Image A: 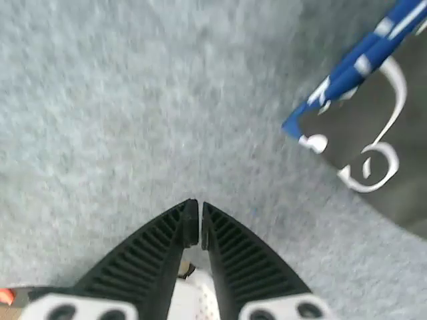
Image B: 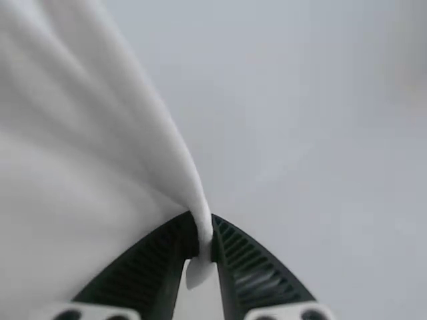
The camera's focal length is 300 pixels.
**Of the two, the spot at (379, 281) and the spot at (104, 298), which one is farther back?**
the spot at (379, 281)

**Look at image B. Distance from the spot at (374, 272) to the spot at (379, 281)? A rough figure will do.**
approximately 11 millimetres

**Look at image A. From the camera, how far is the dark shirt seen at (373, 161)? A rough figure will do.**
approximately 162 millimetres

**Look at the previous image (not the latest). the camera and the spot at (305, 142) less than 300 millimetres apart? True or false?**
true

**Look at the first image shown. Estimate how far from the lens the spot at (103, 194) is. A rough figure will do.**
approximately 225 millimetres

